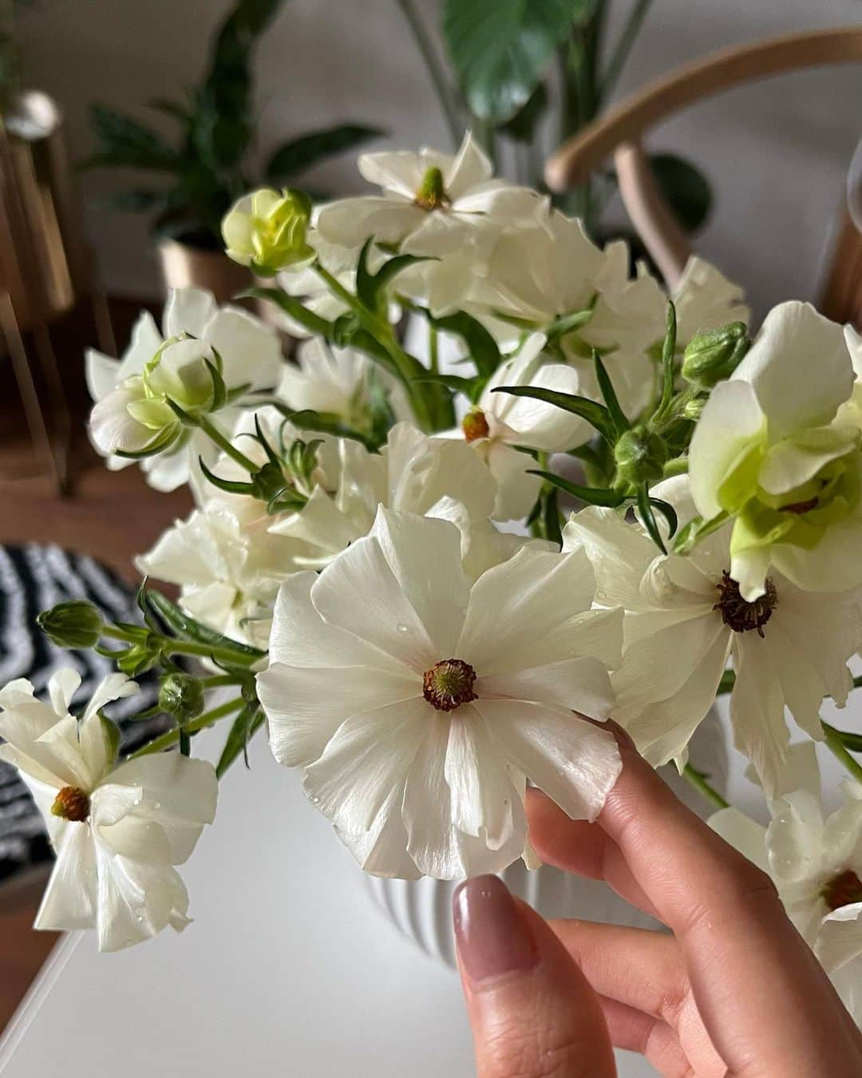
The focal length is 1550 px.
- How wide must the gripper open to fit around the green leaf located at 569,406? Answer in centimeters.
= 0.3
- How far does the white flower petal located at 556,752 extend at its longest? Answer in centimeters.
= 2.7
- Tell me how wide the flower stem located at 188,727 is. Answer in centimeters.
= 0.2
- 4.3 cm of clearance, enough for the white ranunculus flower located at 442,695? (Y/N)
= N
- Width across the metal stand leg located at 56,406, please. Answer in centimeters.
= 1.1
